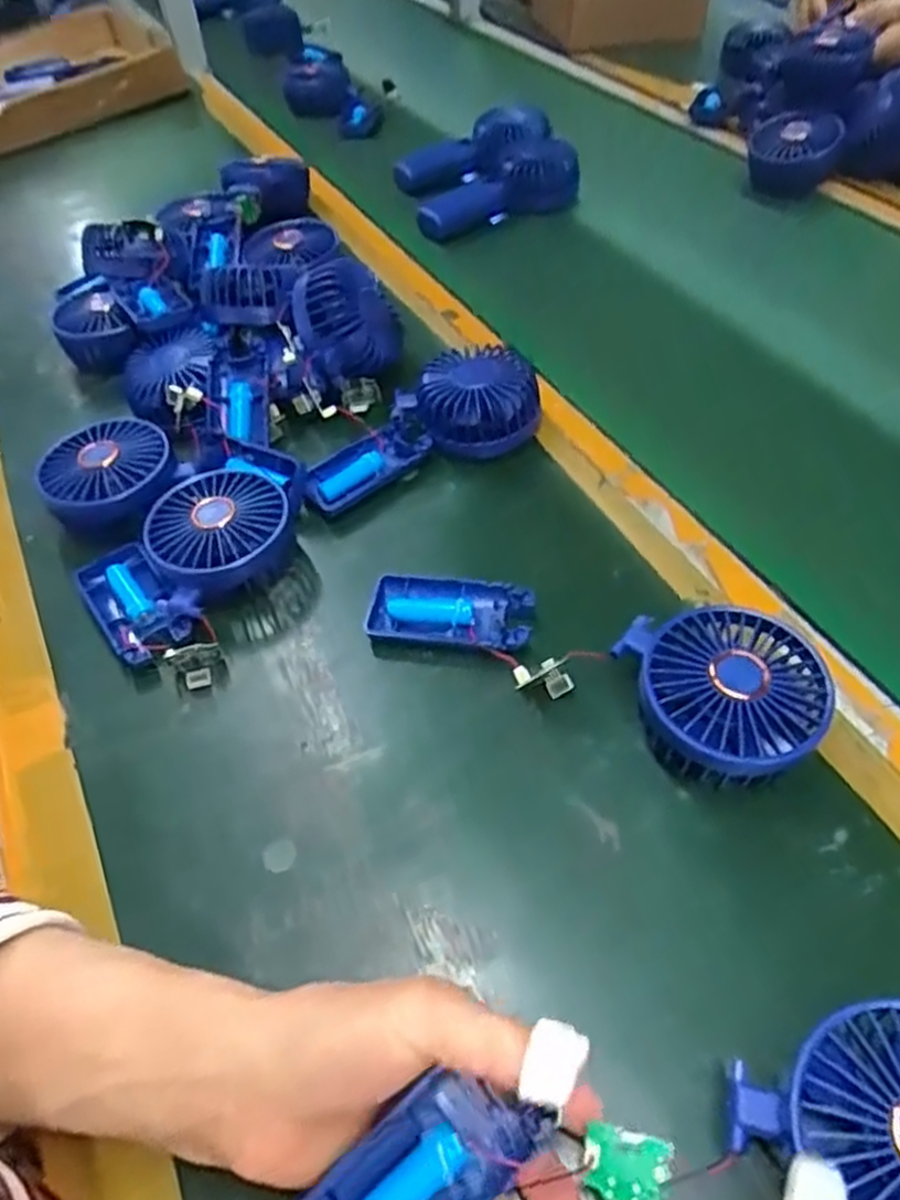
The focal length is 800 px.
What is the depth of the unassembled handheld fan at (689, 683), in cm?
42.2
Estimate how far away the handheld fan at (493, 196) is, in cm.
79.3
